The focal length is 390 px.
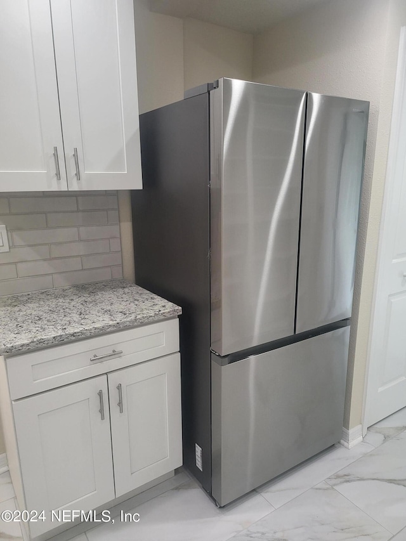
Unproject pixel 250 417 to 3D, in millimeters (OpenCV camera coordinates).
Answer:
(206, 631, 1666)

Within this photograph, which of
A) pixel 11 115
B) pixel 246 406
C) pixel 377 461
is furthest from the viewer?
pixel 377 461

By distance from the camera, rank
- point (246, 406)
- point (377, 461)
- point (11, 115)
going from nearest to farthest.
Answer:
point (11, 115), point (246, 406), point (377, 461)

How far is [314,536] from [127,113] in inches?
75.1

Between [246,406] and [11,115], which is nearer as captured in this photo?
[11,115]

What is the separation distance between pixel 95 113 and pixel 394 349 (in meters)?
2.03

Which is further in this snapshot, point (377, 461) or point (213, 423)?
point (377, 461)

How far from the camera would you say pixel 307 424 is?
6.22 feet

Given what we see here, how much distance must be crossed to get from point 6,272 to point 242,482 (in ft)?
4.70

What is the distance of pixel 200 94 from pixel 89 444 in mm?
1392

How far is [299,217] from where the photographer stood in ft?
5.24

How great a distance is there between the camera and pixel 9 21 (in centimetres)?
132

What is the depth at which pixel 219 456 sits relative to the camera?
1.64m

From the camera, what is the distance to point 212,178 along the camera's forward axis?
1408 millimetres

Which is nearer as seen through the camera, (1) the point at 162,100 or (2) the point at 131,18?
(2) the point at 131,18

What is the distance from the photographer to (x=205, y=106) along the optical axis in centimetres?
138

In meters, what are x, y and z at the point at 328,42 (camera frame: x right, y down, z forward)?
(0.62, -1.12, 1.90)

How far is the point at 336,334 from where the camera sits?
6.20ft

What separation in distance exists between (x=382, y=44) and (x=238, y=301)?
1289 millimetres

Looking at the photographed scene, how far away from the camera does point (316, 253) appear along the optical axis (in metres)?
1.69

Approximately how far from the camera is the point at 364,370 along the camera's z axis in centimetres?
211

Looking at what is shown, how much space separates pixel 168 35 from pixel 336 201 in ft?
4.06

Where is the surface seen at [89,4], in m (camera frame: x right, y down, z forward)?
(-0.42, -0.99, 1.44)
